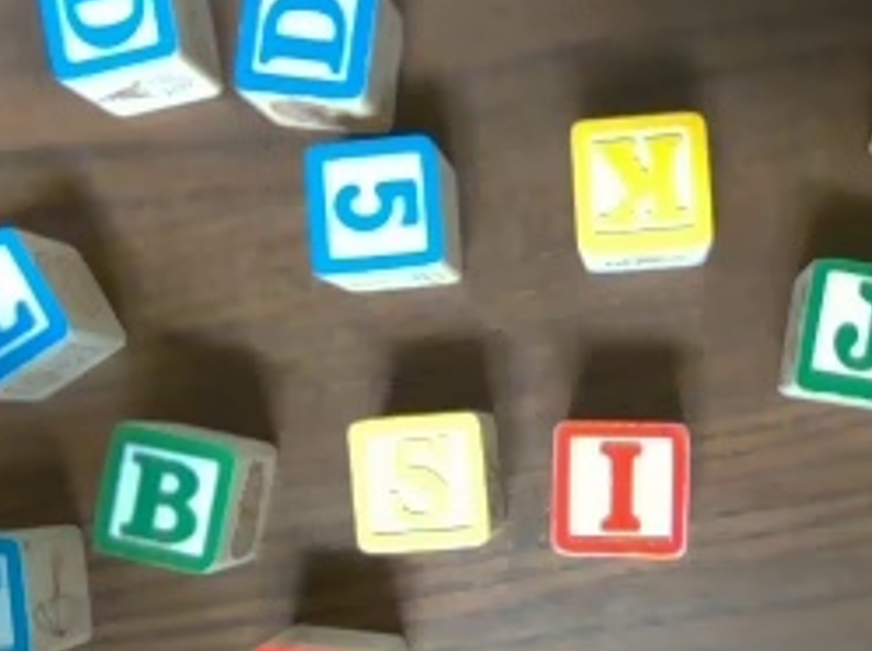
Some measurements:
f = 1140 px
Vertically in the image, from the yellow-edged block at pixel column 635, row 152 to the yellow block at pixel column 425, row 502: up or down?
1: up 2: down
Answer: 2: down
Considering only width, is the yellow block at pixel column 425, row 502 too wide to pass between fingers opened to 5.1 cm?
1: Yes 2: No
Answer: 2: No
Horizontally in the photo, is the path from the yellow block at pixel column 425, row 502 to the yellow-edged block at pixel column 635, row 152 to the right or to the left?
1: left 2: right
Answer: 2: right
